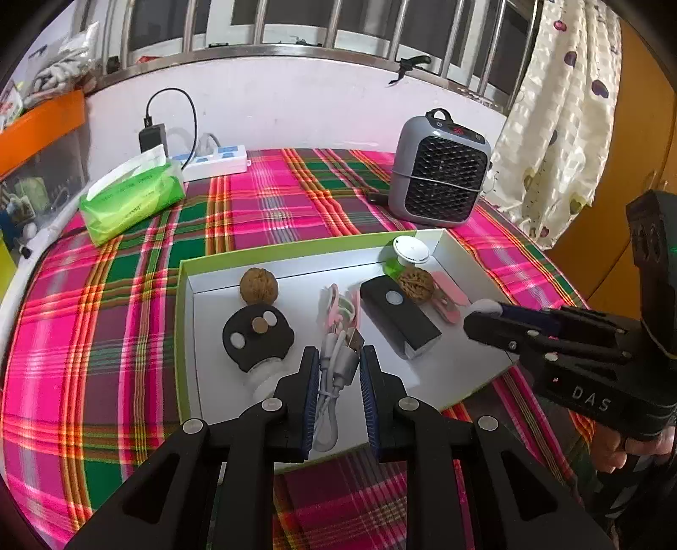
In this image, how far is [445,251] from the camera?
24.5cm

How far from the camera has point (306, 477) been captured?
115mm

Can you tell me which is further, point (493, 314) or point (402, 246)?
point (402, 246)

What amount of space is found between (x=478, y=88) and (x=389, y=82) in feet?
0.926

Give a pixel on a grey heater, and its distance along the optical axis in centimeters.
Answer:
(440, 178), 25.9 centimeters

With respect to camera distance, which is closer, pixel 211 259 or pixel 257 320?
pixel 257 320

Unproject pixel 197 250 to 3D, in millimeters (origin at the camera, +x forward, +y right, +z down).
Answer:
(217, -131, -35)

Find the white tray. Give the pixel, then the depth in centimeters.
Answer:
(461, 372), 17.3 centimeters

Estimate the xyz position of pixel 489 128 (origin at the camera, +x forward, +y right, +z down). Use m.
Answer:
(0.537, 0.425, -0.447)

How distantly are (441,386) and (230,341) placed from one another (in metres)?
0.143

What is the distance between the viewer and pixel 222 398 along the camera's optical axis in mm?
136

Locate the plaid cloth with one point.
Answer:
(97, 339)

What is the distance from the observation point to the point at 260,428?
65 mm

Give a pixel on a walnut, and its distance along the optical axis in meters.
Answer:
(259, 286), 0.173 meters

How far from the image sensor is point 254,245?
235 mm

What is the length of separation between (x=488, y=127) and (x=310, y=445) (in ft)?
2.638

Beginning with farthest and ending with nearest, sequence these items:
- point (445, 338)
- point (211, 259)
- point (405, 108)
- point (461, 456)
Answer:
1. point (405, 108)
2. point (445, 338)
3. point (211, 259)
4. point (461, 456)

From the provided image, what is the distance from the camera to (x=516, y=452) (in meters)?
0.048

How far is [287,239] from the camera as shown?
247 mm

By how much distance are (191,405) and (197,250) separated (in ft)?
0.506

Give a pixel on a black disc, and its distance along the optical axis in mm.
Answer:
[258, 337], 151 mm

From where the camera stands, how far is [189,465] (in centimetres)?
4.7

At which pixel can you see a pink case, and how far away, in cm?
[339,307], 17.9 cm
